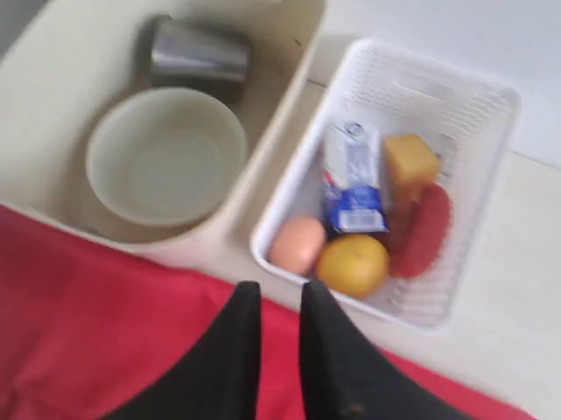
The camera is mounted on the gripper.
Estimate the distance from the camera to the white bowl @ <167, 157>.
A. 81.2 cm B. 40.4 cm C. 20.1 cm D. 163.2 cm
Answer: B.
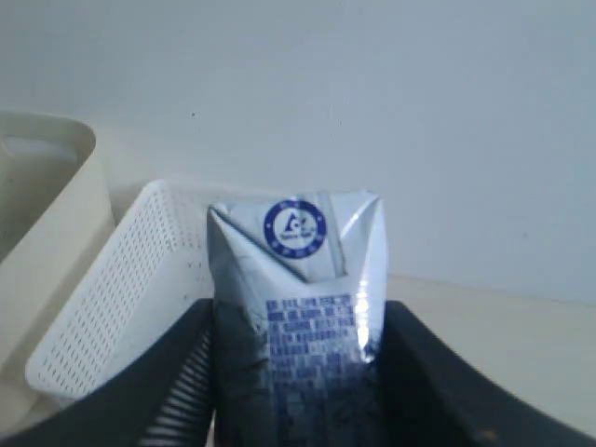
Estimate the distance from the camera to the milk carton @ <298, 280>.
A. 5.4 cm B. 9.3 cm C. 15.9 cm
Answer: B.
